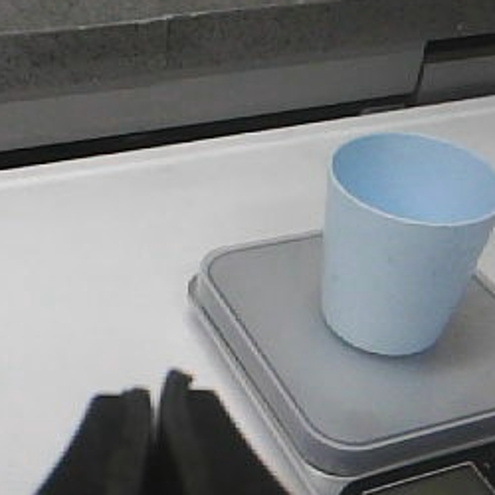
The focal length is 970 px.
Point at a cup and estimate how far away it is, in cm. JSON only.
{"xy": [408, 242], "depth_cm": 39.7}
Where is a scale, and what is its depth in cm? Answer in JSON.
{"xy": [270, 307], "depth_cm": 47.2}
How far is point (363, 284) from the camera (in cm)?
42.4
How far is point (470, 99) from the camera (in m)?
0.760
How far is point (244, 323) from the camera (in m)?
0.462
